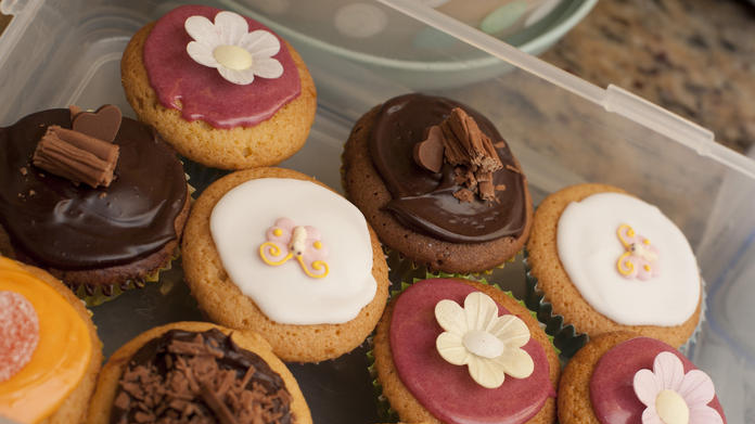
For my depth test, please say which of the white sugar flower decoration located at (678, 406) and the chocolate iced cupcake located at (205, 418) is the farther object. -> It would be the white sugar flower decoration.
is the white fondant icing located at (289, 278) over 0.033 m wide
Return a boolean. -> true
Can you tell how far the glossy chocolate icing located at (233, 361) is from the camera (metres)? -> Looks like 0.33 m.
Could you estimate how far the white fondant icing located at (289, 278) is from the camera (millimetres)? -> The camera is 358 mm from the white fondant icing located at (289, 278).
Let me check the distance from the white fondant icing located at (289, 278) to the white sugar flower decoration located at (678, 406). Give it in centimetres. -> Best guess: 13 cm.
